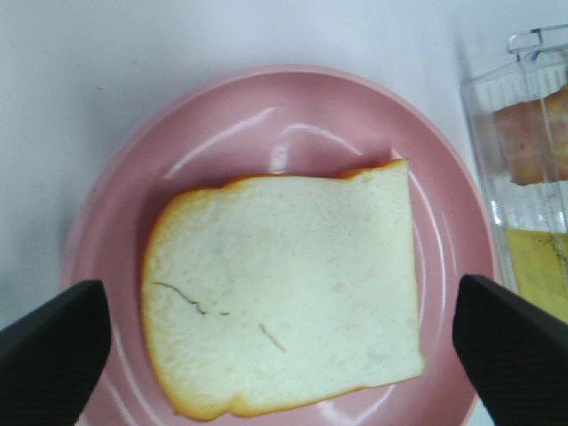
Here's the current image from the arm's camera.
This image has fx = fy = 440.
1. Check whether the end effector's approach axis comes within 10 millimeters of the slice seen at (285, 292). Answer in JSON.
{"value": false}
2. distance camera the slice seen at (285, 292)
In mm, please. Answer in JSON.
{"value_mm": 183}
